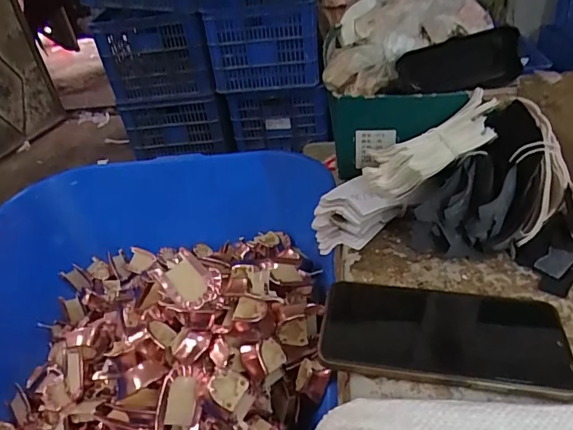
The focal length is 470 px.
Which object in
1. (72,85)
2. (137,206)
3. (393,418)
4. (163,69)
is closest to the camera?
(393,418)

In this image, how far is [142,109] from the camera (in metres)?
1.81

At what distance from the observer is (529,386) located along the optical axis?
28.9cm

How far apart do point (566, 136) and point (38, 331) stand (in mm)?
763

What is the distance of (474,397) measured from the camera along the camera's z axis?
29.5 cm

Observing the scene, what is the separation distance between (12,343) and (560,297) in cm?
70.8

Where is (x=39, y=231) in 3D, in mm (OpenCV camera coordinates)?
(-392, 27, 741)

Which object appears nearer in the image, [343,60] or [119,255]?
[343,60]

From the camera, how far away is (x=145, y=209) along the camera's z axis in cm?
87.6

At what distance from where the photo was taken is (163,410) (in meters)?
0.38

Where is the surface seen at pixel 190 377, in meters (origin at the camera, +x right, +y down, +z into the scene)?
(-0.080, 0.136, 0.391)

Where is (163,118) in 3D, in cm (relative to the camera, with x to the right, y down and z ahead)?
(-48.2, -37.7, 182.2)

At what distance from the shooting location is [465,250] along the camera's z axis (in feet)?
1.32

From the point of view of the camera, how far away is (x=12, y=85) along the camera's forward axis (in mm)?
2033

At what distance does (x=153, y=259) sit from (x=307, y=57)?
58.43 inches

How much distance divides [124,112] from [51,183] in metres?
1.18

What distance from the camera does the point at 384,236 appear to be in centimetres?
43.3

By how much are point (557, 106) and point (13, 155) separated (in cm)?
215.8

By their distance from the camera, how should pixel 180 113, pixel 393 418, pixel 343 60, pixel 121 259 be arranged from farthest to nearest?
pixel 180 113
pixel 121 259
pixel 343 60
pixel 393 418

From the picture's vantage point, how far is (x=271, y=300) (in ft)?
1.44

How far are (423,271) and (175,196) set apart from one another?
1.838 feet

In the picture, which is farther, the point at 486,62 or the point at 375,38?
the point at 375,38

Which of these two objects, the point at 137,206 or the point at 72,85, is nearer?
the point at 137,206
